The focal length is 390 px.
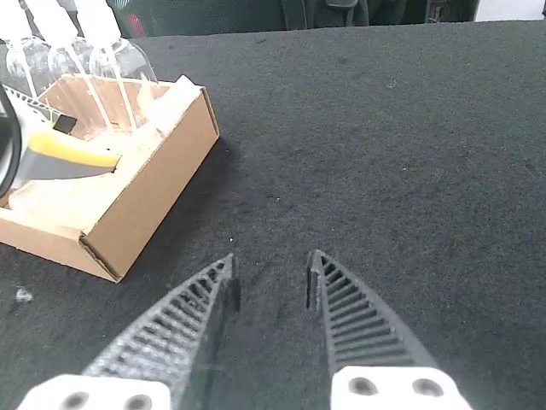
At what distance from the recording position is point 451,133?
0.307 m

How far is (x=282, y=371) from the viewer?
0.221 metres

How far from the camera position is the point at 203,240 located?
290 mm

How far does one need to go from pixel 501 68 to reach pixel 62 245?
0.384 m

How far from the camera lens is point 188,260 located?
11.05 inches

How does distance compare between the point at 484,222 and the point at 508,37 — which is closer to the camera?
the point at 484,222

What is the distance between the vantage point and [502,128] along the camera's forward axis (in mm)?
300

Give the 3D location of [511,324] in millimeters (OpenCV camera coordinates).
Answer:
(136, 68, 214)

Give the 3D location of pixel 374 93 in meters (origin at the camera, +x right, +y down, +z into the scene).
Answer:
(0.099, -0.100, 0.355)

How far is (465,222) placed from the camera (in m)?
0.257

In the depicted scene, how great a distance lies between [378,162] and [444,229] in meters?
0.074

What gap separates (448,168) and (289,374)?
7.31 inches

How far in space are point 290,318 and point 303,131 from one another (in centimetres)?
17.1

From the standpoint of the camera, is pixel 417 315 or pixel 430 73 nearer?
pixel 417 315

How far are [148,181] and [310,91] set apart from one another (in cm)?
18.2

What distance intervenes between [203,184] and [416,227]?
172 mm

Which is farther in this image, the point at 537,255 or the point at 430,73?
the point at 430,73

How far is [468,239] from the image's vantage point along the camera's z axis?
0.249 meters

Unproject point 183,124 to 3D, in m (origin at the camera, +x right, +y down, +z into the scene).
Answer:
(-0.067, -0.063, 0.312)

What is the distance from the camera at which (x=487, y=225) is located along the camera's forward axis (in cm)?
25.3

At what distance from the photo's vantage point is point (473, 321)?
21.8 cm
